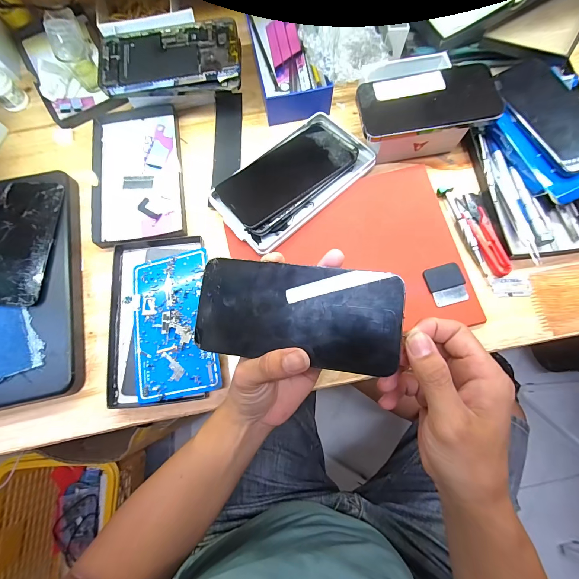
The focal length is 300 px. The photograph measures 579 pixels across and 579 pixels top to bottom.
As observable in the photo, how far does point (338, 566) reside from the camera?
0.864 ft

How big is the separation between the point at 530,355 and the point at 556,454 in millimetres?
280

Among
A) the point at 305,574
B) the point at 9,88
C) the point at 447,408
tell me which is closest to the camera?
the point at 447,408

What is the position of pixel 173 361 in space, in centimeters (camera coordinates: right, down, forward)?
(-11.6, 7.3, 29.9)

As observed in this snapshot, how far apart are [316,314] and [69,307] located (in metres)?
0.265

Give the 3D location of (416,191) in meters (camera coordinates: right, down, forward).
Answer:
(0.150, -0.116, 0.349)

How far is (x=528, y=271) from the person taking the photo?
1.079ft

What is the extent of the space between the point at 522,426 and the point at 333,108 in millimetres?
570

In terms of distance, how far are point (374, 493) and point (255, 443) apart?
330 mm

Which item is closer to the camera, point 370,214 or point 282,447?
point 370,214

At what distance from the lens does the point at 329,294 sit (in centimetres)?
22.9

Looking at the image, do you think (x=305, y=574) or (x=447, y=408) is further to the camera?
(x=305, y=574)

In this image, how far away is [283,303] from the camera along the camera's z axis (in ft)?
0.768

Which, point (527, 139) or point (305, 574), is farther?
point (527, 139)

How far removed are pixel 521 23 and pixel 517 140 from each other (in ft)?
0.538

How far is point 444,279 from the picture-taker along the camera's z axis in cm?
31.6

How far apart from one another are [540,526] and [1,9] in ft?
5.142

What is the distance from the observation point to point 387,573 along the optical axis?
0.976ft

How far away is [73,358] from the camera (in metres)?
0.302

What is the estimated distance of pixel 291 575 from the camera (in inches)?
9.45

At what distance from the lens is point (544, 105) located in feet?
1.083

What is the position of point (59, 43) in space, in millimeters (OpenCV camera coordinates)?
(-263, -281, 340)

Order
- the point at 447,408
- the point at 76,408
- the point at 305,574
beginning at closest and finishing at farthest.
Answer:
the point at 447,408 < the point at 305,574 < the point at 76,408
